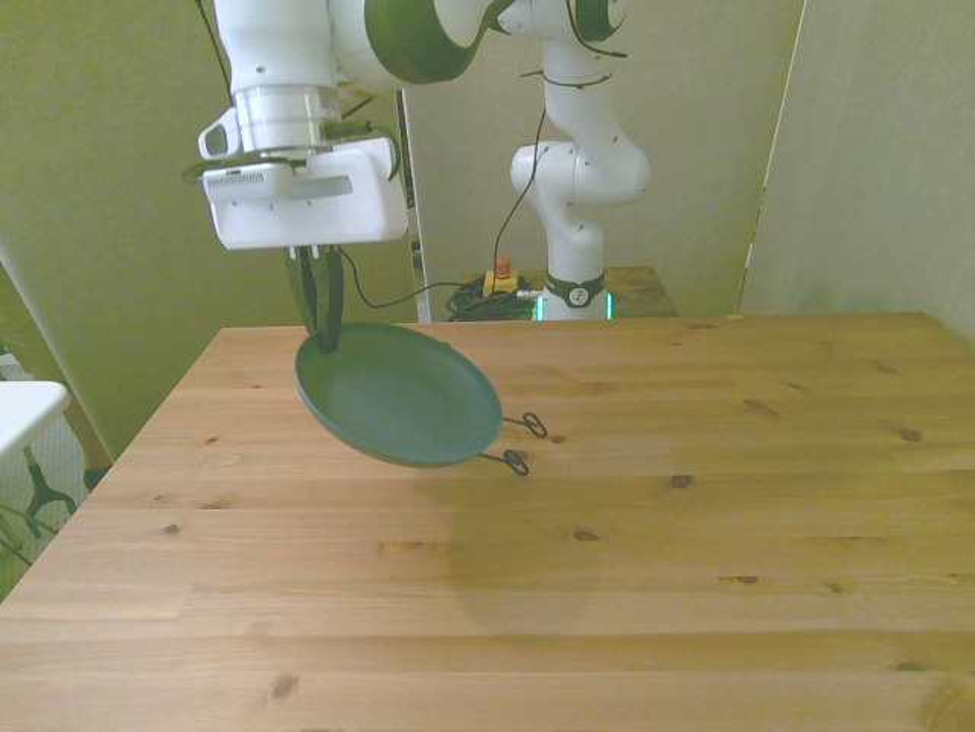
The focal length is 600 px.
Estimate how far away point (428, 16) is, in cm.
46.3
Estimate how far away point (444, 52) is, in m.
0.484
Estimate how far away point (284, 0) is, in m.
0.453
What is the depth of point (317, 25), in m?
0.475
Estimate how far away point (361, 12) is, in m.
0.482
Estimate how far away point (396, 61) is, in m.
0.491
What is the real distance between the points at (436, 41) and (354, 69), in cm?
9.0
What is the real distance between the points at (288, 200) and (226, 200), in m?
0.076
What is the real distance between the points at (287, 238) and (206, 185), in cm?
9.5
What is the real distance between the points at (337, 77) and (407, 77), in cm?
6.6
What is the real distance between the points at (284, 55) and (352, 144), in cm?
8.3
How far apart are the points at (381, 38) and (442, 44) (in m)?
0.049
